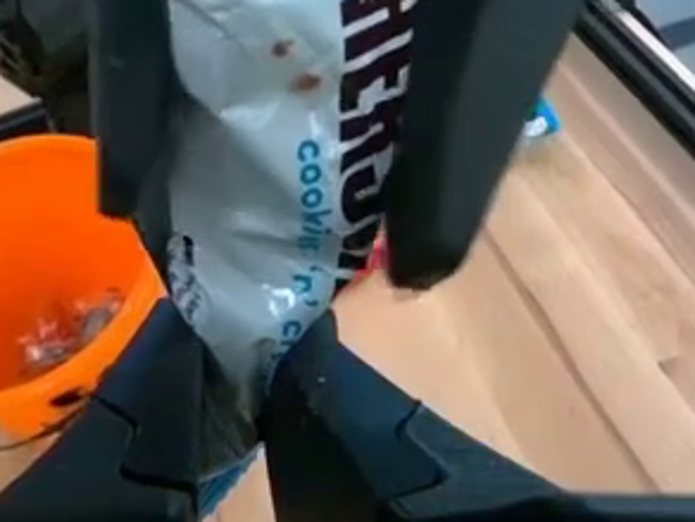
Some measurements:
Of the blue-and-white bar at (284,103) and the point at (379,344), the one in front from the camera's view is the blue-and-white bar at (284,103).
The point at (122,87) is at a depth of 6.9 cm.
The straight-line distance between the point at (379,344) and the blue-and-white bar at (284,103) is 40.7 cm.
Between the point at (660,58) and the point at (143,148), the one that comes first in depth is the point at (143,148).
Between the point at (646,230) and the point at (117,8), the more distant from the lens is the point at (646,230).
The camera sees the point at (572,213) at a depth of 52.1 cm.
